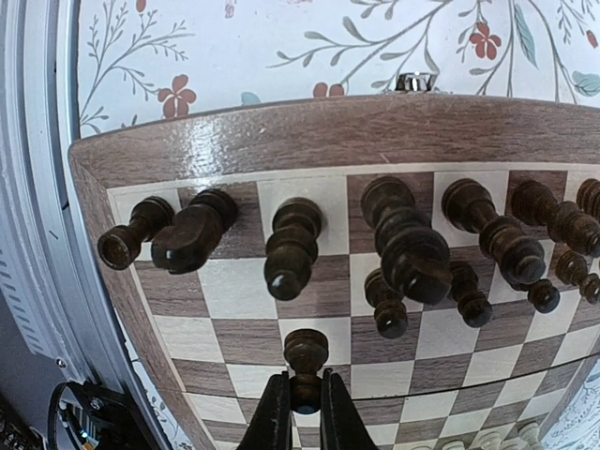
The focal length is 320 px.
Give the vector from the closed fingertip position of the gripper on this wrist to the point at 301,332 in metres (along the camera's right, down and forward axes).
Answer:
(-0.001, -0.015, 0.011)

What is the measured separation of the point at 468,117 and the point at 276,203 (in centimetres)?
7.3

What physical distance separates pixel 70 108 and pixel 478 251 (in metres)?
0.198

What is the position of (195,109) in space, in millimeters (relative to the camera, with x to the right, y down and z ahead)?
(-44, -47, 123)

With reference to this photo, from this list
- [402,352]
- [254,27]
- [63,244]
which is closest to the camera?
[254,27]

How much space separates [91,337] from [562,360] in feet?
1.022

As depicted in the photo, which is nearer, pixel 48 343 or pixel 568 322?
pixel 568 322

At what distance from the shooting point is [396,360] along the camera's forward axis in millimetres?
136

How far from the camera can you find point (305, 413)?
0.228 ft

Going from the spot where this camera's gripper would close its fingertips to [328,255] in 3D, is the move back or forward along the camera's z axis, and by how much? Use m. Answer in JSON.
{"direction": "forward", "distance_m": 0.023}

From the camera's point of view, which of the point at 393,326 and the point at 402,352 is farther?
the point at 402,352

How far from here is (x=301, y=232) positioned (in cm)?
8.8

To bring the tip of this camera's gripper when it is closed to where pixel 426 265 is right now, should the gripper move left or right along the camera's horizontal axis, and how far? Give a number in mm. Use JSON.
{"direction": "right", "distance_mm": 23}

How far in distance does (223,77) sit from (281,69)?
24mm

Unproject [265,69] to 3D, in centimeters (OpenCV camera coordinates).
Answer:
(-1.4, -6.0, 11.5)

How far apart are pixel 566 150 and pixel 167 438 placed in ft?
1.179

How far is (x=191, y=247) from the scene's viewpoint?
80 millimetres

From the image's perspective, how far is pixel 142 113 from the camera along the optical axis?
0.124 meters

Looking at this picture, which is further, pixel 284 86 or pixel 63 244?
pixel 63 244

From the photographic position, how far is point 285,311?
0.128m

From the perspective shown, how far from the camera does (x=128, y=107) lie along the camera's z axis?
0.124 m

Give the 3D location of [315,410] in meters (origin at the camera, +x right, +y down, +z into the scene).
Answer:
(0.003, 0.047, 0.070)

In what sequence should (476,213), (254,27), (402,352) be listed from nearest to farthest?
(476,213) → (254,27) → (402,352)

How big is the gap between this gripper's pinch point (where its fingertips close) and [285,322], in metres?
0.039

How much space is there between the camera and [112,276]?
130mm

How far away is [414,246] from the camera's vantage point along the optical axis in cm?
6.3

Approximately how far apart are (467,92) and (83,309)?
0.251 m
